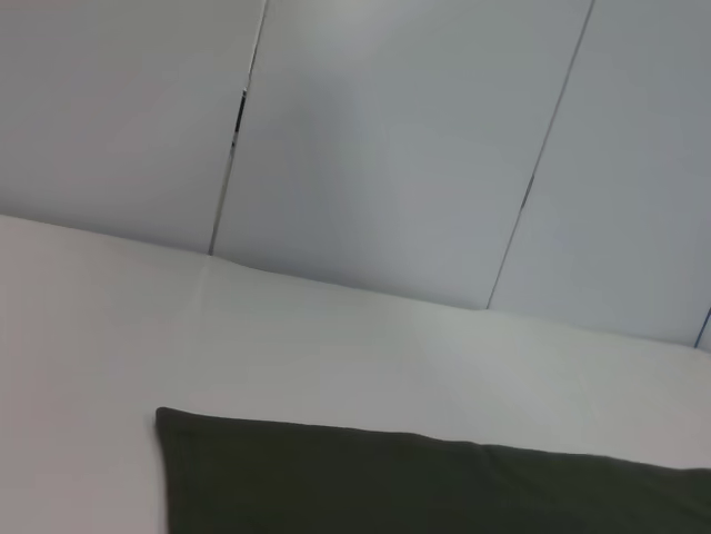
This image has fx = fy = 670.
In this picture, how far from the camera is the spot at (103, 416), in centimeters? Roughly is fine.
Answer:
~42 cm
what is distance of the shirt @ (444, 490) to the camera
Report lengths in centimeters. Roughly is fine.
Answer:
~45 cm
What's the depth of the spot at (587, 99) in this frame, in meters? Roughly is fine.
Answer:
~0.83 m
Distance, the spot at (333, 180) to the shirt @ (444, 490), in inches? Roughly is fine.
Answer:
~17 in
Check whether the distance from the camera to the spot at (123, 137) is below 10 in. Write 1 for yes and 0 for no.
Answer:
0
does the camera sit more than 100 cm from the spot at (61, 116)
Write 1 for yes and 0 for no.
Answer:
0
